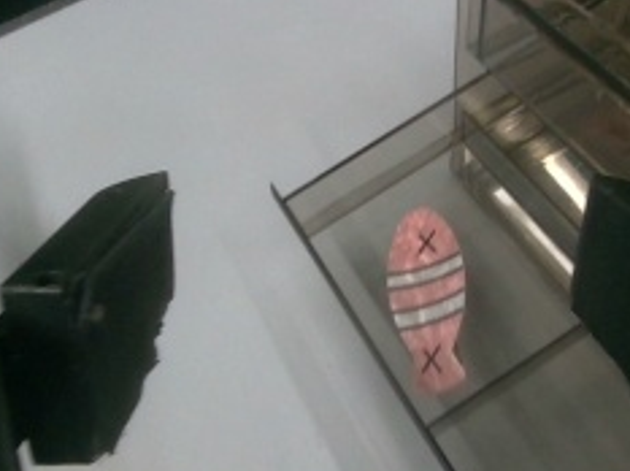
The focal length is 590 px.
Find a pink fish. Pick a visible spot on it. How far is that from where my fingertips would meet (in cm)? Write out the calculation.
Where the fingertips would meet: at (361, 215), depth ≈ 11.2 cm
Pink fish: at (425, 261), depth ≈ 18.1 cm
Ahead = object depth - fingertip depth = 18.1 - 11.2 = 6.9 cm
Right of the fingertips ≈ 2.5 cm
Down from the fingertips ≈ 1.8 cm
Distance = √(ahead² + right² + down²) = √(6.9² + 2.5² + 1.8²) = 7.6 cm
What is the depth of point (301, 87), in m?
0.281
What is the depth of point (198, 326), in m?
0.225
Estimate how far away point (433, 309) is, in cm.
17.2
